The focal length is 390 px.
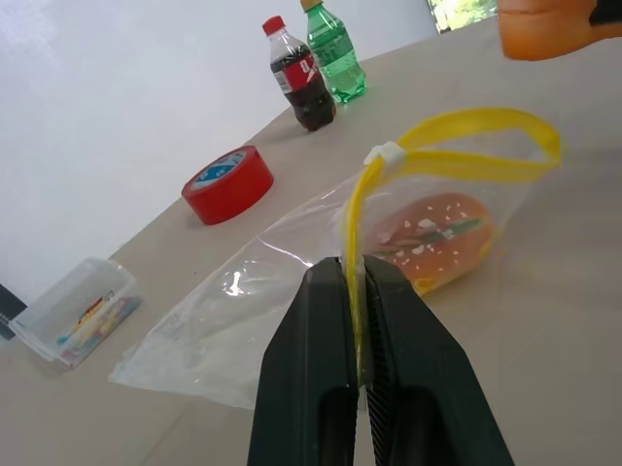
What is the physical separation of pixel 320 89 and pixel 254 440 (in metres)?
0.536

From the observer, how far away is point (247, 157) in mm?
466

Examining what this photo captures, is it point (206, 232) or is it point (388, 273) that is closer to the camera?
point (388, 273)

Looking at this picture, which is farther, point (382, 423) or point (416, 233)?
point (416, 233)

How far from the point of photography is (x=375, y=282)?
0.079 metres

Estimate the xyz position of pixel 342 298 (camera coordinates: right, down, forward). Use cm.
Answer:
(0.6, 1.3, 7.4)

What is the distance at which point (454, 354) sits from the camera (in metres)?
0.064

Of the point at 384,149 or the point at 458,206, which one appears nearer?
the point at 384,149

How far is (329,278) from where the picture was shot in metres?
0.079

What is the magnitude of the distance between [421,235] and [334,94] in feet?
1.458

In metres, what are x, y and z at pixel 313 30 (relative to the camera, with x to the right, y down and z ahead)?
(0.005, -0.292, 0.545)

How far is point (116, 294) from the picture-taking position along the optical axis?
40.5cm

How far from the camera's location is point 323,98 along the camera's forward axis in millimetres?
546

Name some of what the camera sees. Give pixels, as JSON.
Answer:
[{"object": "yellow strip", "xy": [466, 120]}]

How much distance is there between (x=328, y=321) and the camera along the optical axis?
0.225ft

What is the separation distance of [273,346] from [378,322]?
0.064ft

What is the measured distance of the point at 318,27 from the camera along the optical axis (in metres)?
0.542
